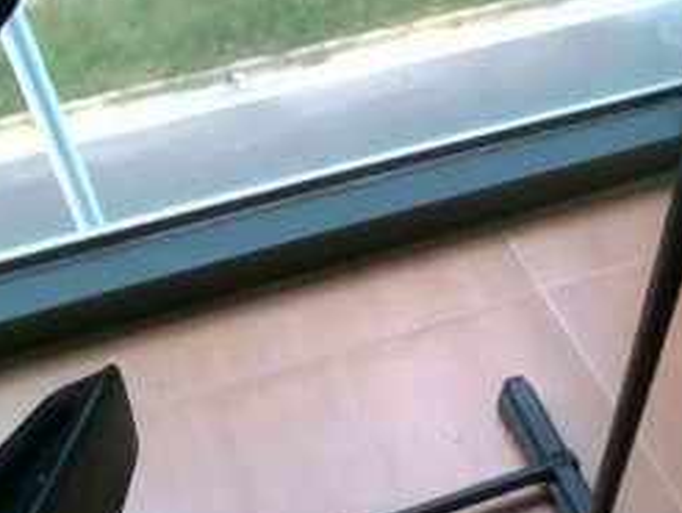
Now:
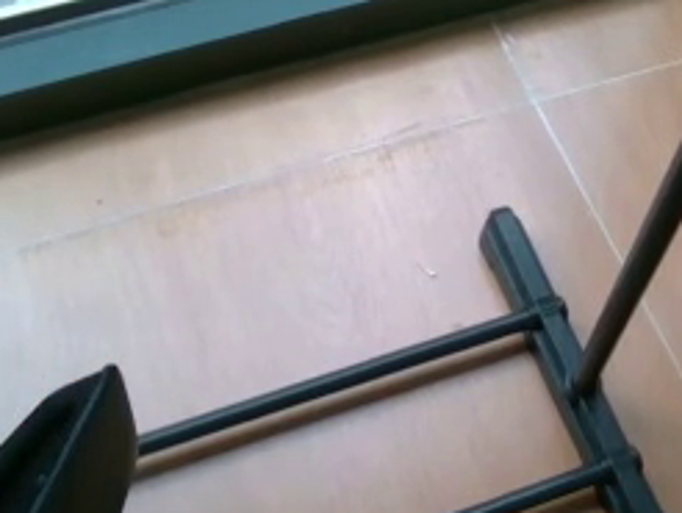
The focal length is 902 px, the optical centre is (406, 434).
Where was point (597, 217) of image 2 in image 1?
[602, 383]
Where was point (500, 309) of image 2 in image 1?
[517, 464]
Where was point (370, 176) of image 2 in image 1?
[397, 356]
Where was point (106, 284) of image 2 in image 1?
[164, 453]
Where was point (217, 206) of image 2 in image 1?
[263, 386]
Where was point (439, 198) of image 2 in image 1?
[459, 372]
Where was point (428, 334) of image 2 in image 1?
[452, 488]
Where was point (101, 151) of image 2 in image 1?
[163, 343]
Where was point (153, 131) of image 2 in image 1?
[209, 326]
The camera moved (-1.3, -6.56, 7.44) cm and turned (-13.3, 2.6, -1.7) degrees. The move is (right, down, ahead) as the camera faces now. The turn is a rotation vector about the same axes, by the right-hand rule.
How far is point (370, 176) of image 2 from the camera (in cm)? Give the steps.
In image 1: (397, 356)
Lens distortion: small
With the camera's turn undone = (397, 356) rotated by (13.3, -2.6, 1.7) degrees = (360, 136)
Disparity in y = 136 - 176 = -40 px
Pixels from centre = 136 - 434 = -298 px
Depth = (focal length * move down - pixels from centre * move ahead) / disparity = (902 * (-6.56) - (-298) * 7.44) / (-40) = (-5917.12 - (-2217.12)) / (-40) = -3700 / (-40) = 92.5 cm
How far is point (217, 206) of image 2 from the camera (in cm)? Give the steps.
In image 1: (263, 386)
Lens distortion: small
With the camera's turn undone = (263, 386) rotated by (13.3, -2.6, 1.7) degrees = (218, 163)
Disparity in y = 163 - 206 = -43 px
Pixels from centre = 163 - 434 = -271 px
Depth = (focal length * move down - pixels from centre * move ahead) / disparity = (902 * (-6.56) - (-271) * 7.44) / (-43) = (-5917.12 - (-2016.24)) / (-43) = -3900.88 / (-43) = 90.7 cm
